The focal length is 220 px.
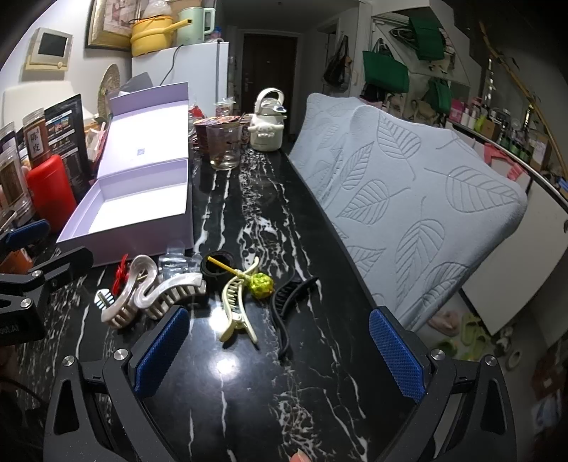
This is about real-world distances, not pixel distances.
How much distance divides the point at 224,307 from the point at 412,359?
0.18 meters

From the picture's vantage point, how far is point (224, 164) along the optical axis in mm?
493

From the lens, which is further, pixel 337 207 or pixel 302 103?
pixel 302 103

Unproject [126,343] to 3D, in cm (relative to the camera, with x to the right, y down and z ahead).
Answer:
(-16.4, 10.8, 17.4)

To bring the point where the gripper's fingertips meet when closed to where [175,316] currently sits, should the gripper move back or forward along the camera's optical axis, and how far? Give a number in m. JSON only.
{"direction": "back", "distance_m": 0.033}

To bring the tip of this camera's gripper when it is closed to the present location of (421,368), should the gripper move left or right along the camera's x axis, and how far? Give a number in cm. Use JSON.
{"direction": "right", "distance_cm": 5.1}

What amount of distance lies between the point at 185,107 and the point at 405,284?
63.8 centimetres

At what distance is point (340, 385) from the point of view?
168 millimetres

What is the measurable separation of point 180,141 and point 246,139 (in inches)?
9.92

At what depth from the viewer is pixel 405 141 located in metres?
0.37

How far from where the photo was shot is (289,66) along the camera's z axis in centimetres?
282.8

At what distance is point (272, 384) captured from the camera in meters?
0.17

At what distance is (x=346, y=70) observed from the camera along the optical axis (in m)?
1.54

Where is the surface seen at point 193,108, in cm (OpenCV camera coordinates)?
(-35.5, -55.0, 72.8)

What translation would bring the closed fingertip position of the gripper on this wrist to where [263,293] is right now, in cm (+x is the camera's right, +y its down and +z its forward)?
(-1.8, 1.7, 9.9)

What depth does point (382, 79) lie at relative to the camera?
1.28 m

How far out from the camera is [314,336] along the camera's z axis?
0.21m

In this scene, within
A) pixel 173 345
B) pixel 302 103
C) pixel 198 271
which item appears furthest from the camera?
pixel 302 103

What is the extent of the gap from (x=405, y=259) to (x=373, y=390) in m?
0.25

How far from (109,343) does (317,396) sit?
224mm

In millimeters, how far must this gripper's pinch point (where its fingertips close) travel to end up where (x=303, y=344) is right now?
100

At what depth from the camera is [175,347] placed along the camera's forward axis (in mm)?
89

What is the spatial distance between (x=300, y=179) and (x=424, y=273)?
330mm

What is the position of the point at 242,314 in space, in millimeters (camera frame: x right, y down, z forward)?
(-36, 70, 202)

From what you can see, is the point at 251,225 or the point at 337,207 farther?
the point at 337,207

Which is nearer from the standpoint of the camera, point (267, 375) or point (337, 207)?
point (267, 375)

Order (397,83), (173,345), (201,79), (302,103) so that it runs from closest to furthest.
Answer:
(173,345)
(201,79)
(397,83)
(302,103)
